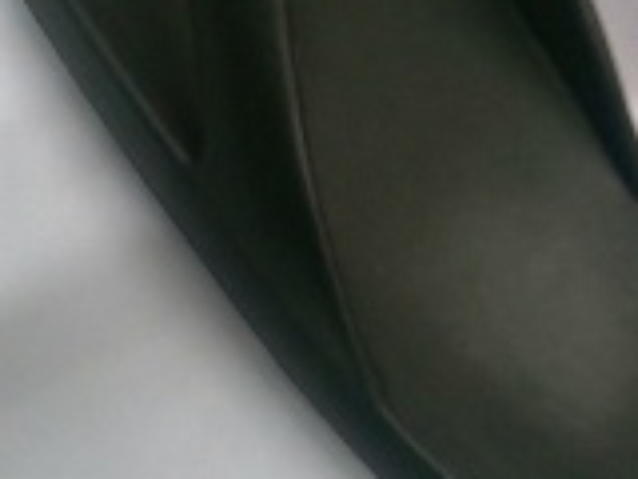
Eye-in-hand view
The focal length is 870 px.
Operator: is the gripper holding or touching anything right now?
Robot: i can't make out any gripper fingers in this shot, so i can't see it holding or touching anything.
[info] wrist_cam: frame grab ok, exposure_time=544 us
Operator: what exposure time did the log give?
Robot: the log gave an exposure time of 544 us.
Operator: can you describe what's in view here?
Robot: it's a blurry close-up of something dark with smooth curved edges and a broad grey-brown surface, running diagonally through the frame. a plain pale background shows at the lower left, with a bit more light at the upper right. it's too close to say for sure what the dark thing is.
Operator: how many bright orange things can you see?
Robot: none at all
Operator: i need the depth for the point at 572,385
[centimeters]
Robot: around 20 cm
Operator: The point at 165,25 is how far from the camera in centimeters?
Robot: around 20 cm
Operator: How far is the spot at pixel 352,149 from where the picture was taken in centimeters?
Robot: around 20 cm
